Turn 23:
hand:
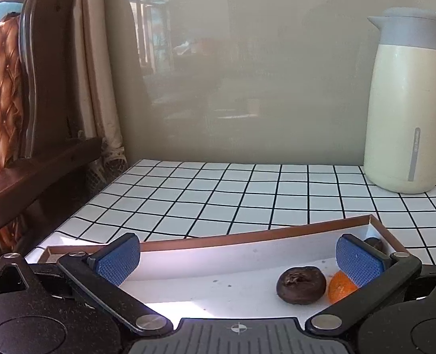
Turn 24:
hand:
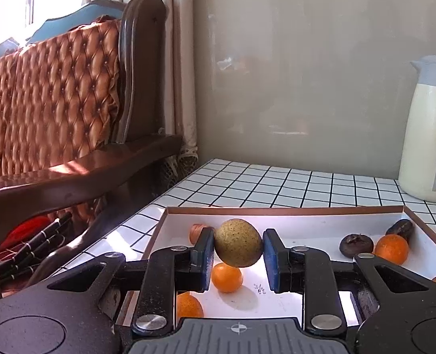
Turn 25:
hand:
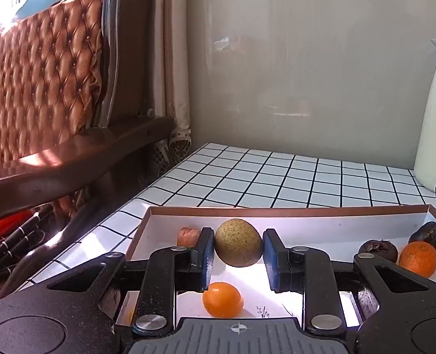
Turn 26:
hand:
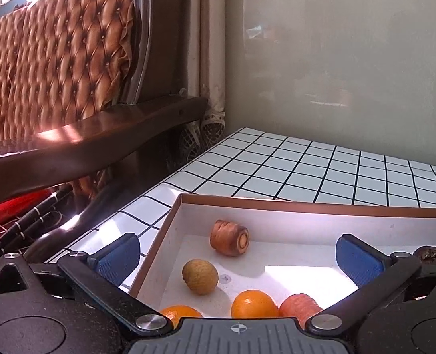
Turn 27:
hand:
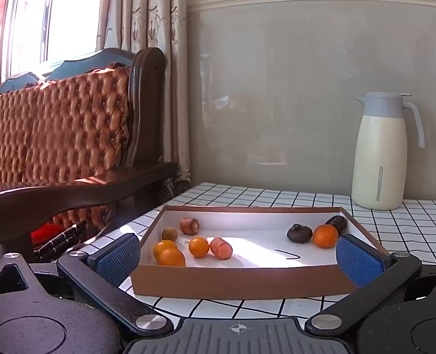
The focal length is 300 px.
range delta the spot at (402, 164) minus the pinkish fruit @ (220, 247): 16.3 centimeters.
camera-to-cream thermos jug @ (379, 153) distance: 59.3 centimeters.
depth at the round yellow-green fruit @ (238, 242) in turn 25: 14.0 centimeters.
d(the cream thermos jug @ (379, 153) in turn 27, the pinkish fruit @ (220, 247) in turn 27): 41.9 centimeters.
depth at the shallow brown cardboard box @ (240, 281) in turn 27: 33.2 centimeters.
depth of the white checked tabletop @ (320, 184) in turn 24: 56.3 centimeters.
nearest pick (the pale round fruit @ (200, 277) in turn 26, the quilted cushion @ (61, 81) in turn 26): The pale round fruit.
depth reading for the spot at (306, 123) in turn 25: 58.5 centimeters.
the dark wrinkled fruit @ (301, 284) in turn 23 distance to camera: 22.9 centimeters.
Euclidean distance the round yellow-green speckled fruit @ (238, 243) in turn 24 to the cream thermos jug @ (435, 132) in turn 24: 47.6 centimeters.
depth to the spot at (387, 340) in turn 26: 4.9 centimeters.
